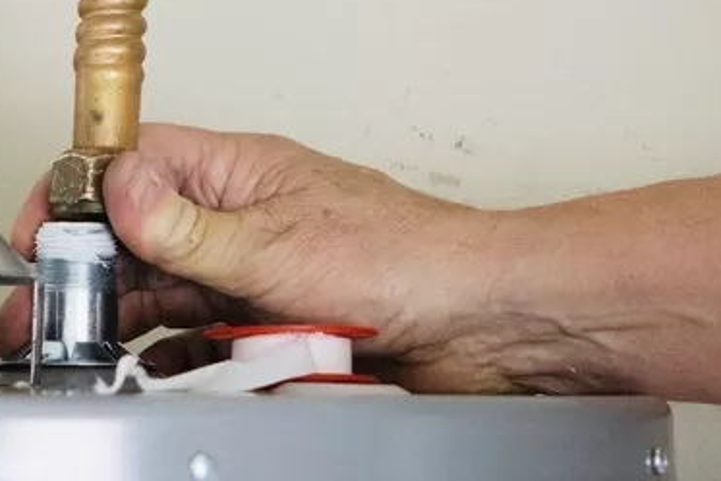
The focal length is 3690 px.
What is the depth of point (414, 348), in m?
1.207
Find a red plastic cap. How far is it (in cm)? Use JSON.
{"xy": [287, 333], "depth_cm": 110.0}
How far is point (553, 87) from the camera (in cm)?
141.3
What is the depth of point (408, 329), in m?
1.198
